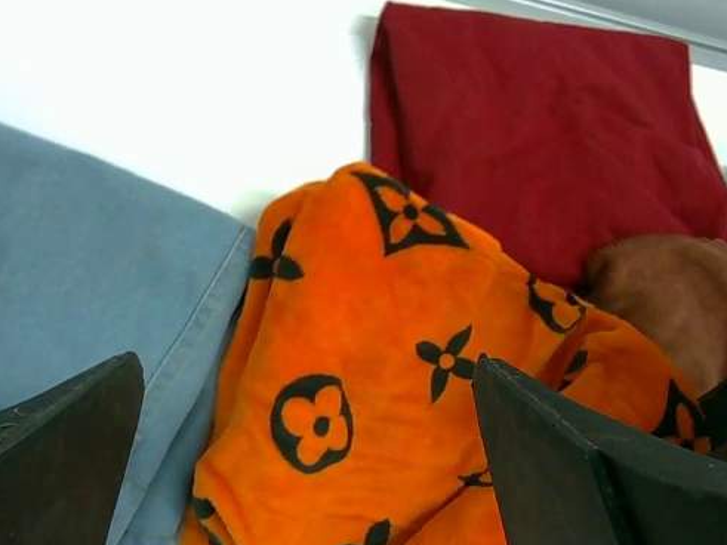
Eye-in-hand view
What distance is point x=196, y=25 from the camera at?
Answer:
40.8 cm
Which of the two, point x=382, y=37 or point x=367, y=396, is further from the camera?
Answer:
Point x=382, y=37
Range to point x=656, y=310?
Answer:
42.4 cm
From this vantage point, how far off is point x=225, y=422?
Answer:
30.7 cm
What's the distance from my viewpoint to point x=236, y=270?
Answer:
34.0 cm
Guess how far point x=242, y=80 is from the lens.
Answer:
40.8 cm
